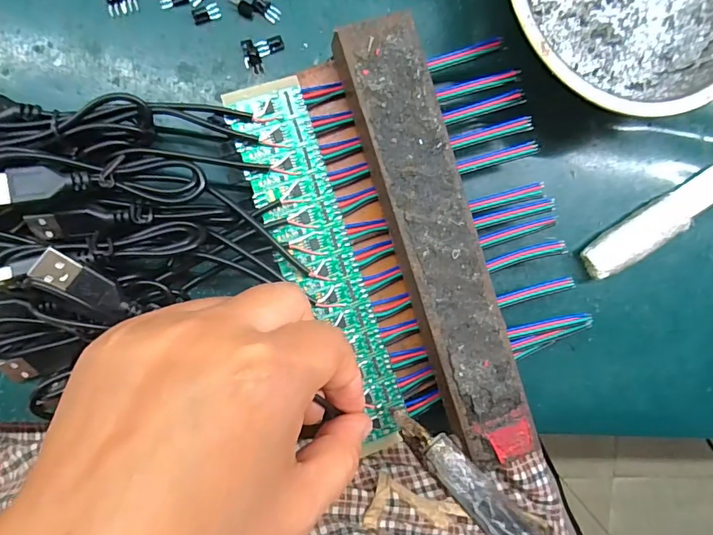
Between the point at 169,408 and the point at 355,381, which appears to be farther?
the point at 355,381

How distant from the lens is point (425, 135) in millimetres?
186

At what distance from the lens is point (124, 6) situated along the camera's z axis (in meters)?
0.198

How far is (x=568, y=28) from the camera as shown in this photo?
220 mm

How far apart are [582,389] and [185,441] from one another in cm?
20.6

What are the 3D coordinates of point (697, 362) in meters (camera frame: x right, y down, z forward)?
(0.186, 0.052, 0.252)

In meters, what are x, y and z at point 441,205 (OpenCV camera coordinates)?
(0.035, -0.025, 0.188)

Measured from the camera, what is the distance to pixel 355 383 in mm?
181

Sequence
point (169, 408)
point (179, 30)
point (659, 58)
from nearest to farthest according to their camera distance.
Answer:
1. point (169, 408)
2. point (179, 30)
3. point (659, 58)

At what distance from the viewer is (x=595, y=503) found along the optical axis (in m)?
1.016

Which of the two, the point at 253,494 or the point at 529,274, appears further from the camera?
the point at 529,274

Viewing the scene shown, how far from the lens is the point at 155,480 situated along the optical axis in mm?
113

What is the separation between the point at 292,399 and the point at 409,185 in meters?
0.099

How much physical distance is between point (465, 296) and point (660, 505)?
1.183 meters

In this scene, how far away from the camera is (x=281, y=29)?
211 millimetres

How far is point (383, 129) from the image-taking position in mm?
184

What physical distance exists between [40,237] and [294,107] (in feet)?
0.379

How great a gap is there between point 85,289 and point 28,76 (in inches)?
3.99

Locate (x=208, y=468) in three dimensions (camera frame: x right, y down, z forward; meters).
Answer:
(-0.037, 0.050, 0.114)

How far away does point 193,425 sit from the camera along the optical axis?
11.8 cm

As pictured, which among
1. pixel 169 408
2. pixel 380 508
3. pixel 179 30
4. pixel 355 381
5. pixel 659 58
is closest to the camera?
pixel 169 408

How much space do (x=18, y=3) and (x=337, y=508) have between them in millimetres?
309
